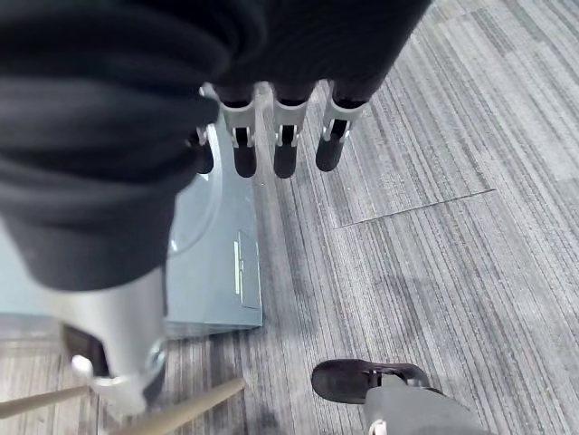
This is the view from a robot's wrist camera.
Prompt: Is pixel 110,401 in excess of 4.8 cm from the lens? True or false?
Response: True

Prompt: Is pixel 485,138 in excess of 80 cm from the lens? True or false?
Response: False

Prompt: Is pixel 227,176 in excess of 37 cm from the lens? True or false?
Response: True

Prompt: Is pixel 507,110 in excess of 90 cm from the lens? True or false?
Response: False

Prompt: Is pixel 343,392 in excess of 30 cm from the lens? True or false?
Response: True

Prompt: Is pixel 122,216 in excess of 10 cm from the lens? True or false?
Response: False

